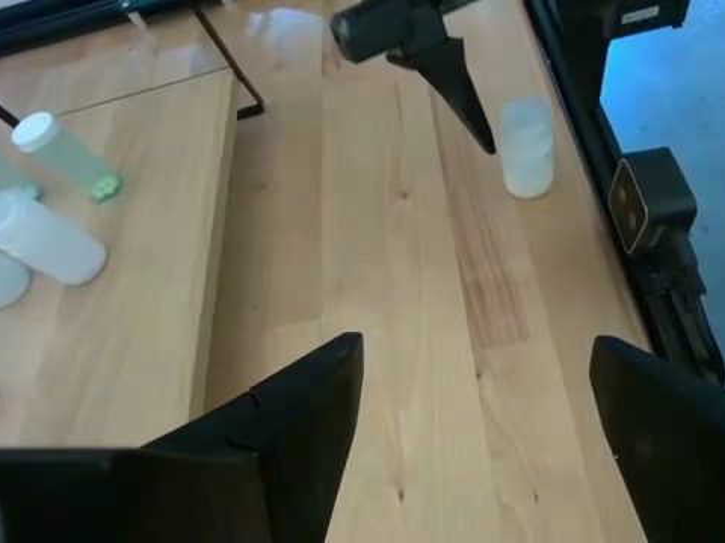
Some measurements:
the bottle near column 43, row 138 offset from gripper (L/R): Left: 26 cm
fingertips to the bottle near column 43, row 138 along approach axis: 22 cm
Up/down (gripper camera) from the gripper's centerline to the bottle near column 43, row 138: Up
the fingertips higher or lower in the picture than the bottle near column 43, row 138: Lower
